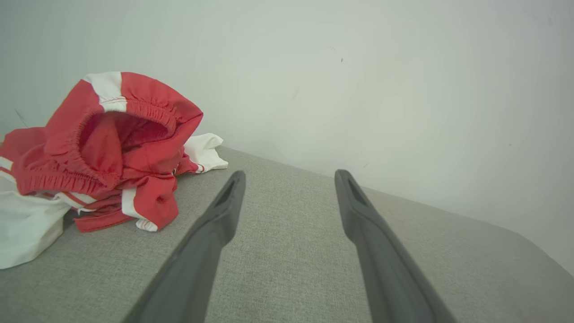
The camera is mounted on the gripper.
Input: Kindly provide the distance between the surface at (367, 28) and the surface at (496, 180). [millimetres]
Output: 609
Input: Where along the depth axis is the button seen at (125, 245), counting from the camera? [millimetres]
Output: button not found
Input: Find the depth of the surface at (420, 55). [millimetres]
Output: 529
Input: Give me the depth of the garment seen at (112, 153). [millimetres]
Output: 198
